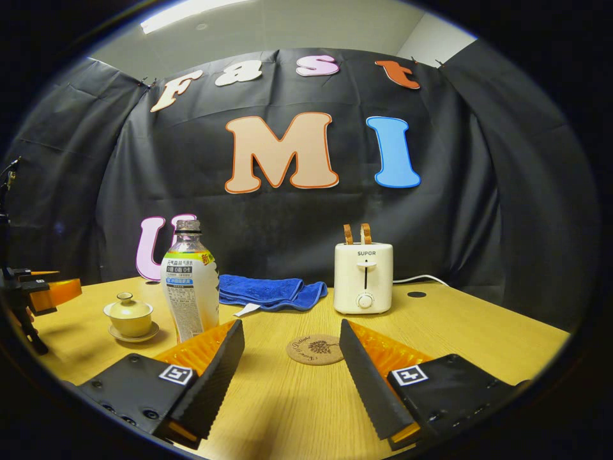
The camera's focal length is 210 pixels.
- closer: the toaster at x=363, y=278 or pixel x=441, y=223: The toaster at x=363, y=278
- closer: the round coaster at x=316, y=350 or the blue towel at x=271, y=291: The round coaster
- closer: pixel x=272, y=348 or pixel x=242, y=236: Pixel x=272, y=348
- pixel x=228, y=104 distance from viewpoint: 0.642 metres
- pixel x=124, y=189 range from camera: 0.570 metres
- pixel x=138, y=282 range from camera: 0.581 metres
